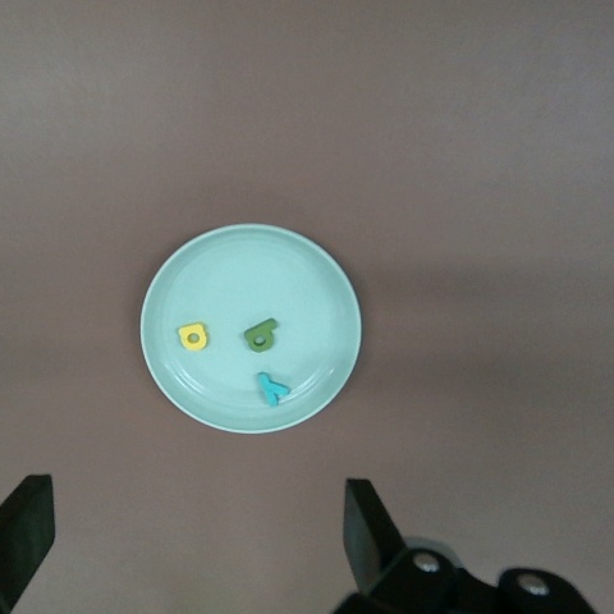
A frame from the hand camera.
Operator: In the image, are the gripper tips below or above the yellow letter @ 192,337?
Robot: below
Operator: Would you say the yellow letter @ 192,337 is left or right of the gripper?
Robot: left
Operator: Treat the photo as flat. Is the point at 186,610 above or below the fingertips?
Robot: below
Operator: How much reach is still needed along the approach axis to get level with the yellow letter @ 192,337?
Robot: 308 millimeters
